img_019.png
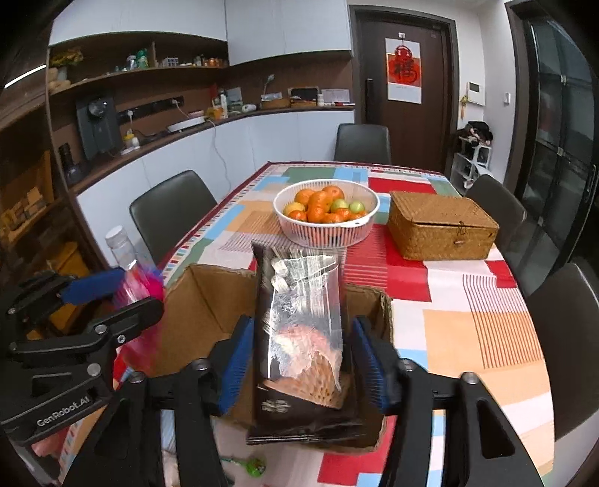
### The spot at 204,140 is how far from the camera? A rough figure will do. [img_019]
Roughly 125 cm from the viewpoint.

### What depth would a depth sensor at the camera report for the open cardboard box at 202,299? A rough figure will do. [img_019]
I'd estimate 29 cm.

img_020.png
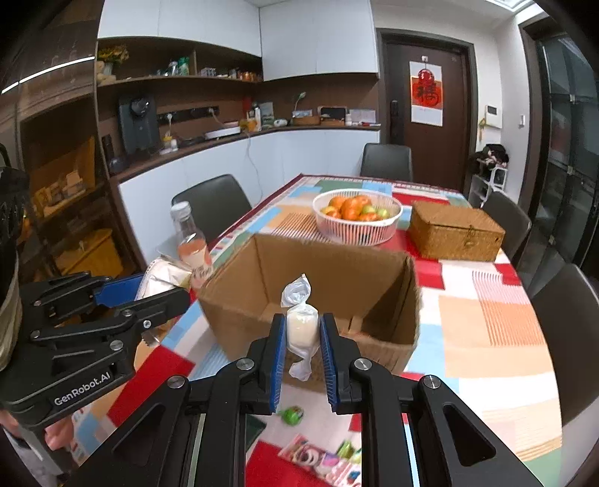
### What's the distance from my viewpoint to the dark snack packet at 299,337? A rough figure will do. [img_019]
The camera is 11 cm from the dark snack packet at 299,337.

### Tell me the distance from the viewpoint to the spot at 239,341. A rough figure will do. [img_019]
Maybe 9 cm.

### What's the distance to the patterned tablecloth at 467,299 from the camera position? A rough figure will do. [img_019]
It's roughly 36 cm from the lens.

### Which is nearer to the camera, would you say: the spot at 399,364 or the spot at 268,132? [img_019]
The spot at 399,364, by the look of it.

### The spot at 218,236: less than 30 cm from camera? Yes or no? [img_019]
no

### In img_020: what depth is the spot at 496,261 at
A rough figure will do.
About 48 cm from the camera.

